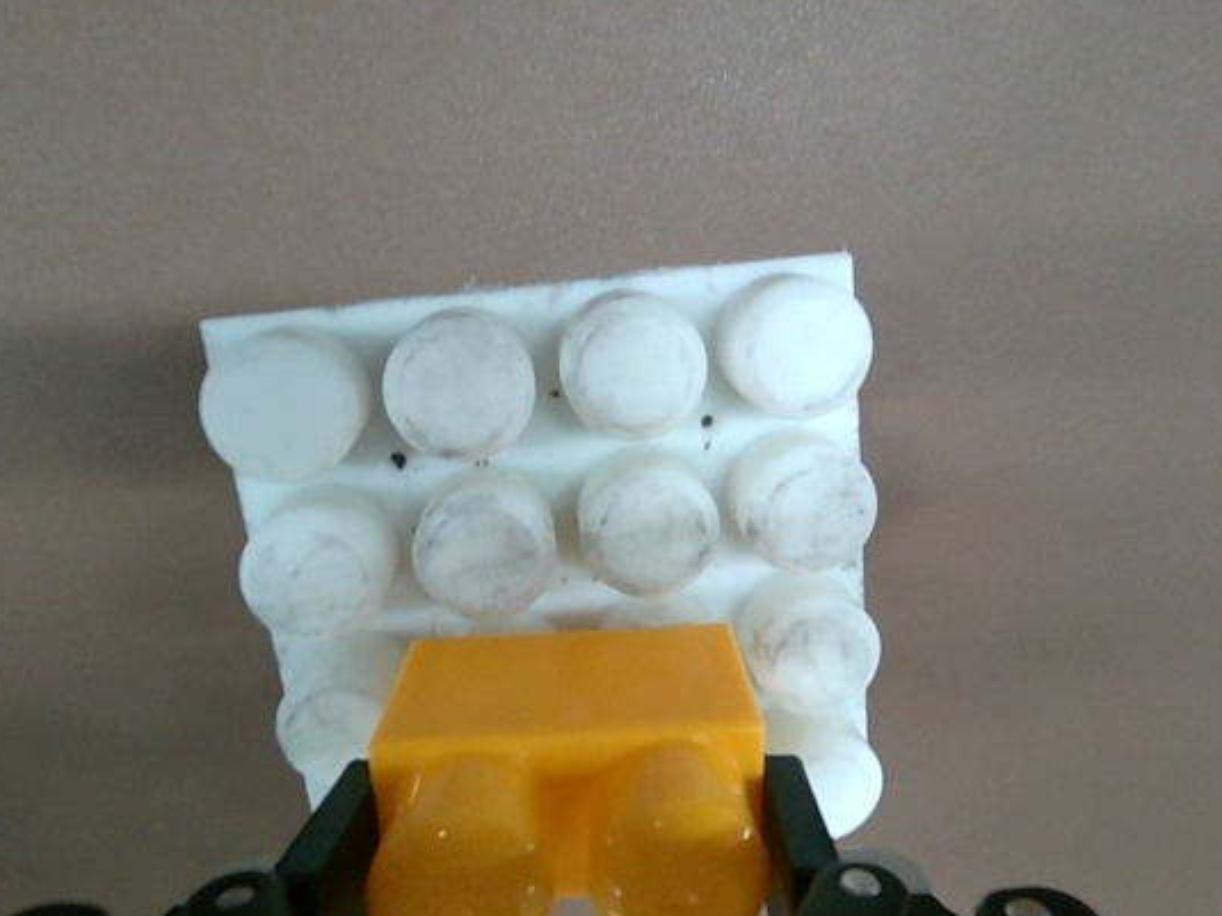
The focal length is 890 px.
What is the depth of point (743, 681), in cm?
15.1
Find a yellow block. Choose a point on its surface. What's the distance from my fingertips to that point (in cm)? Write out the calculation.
Where the fingertips would meet: pixel (577, 794), depth: about 16.4 cm
Yellow block: pixel (551, 764), depth: about 13.6 cm
Forward = object depth - fingertip depth = 13.6 - 16.4 = -2.8 cm
Right of the fingertips: about -0.2 cm
Down from the fingertips: about -1.5 cm
Distance = sqrt(forward^2 + right^2 + down^2) = sqrt((-2.8)^2 + (-0.2)^2 + (-1.5)^2) = 3.2 cm
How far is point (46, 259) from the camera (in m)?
0.17
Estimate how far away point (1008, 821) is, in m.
0.23
